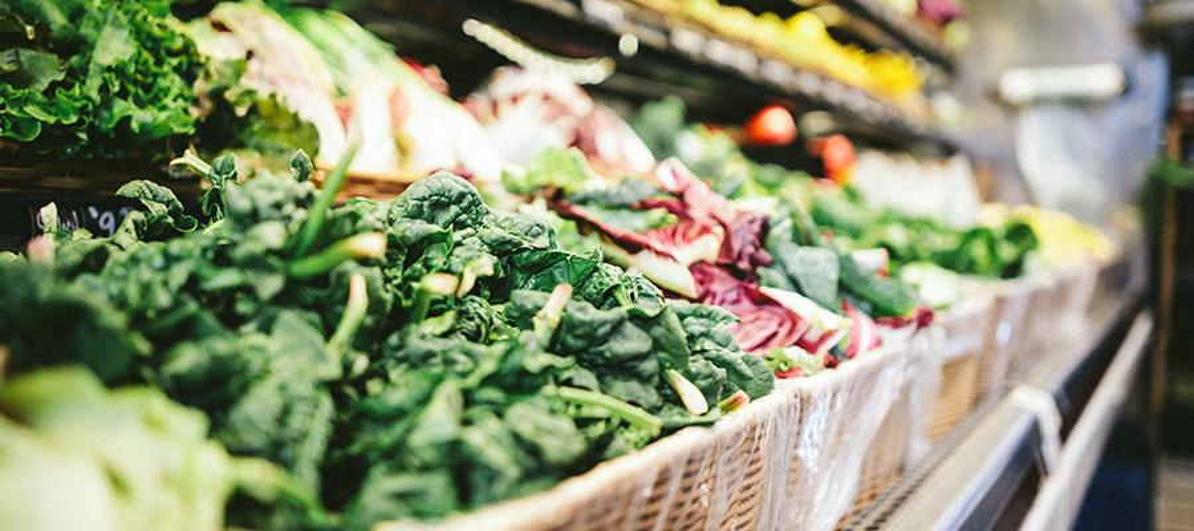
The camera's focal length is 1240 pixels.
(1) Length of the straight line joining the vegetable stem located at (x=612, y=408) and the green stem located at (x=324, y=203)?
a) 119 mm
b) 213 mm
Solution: b
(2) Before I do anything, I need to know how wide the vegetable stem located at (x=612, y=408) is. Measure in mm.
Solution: 10 mm
